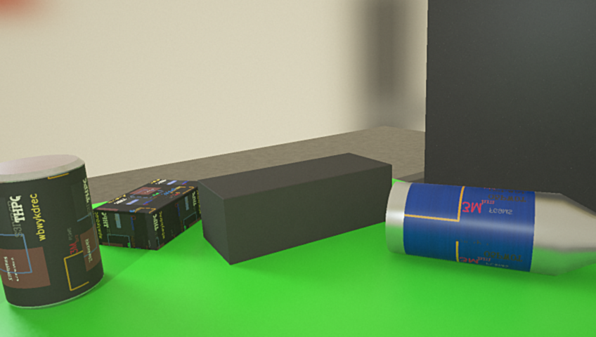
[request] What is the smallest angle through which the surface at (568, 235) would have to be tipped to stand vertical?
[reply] Approx. 18 deg.
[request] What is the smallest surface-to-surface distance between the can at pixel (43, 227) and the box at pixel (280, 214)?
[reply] Approx. 4.0 inches.
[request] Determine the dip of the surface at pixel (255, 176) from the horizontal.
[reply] Approx. 0 deg.
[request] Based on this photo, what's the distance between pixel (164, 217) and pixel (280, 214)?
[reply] Approx. 4.9 inches.
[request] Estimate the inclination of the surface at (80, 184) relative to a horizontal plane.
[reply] Approx. 90 deg.
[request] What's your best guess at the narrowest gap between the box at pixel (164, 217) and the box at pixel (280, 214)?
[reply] Approx. 1.2 inches.
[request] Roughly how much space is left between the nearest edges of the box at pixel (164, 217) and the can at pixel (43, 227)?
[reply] Approx. 1.8 inches.
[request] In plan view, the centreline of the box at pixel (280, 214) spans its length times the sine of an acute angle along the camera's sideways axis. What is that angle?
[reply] Approx. 61 deg.
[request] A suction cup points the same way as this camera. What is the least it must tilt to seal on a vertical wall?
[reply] Approx. 14 deg.
